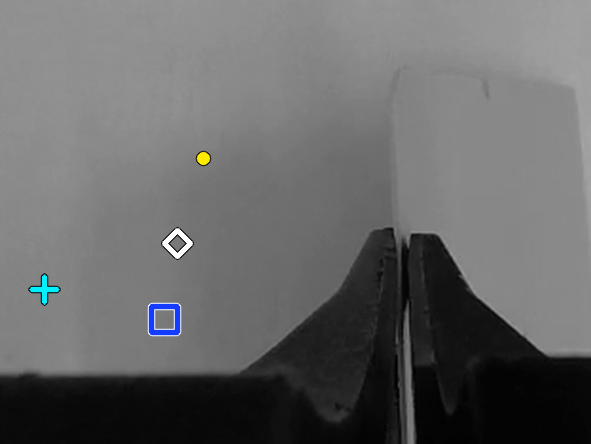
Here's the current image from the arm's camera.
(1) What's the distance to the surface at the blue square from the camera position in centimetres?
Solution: 35.0
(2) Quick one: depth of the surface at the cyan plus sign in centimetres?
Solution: 33.4
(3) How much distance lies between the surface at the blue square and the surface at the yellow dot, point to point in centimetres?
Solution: 7.4
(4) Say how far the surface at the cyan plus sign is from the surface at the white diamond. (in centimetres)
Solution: 5.7
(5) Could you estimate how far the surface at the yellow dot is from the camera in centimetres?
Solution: 35.2
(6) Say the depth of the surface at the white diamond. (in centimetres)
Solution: 35.0
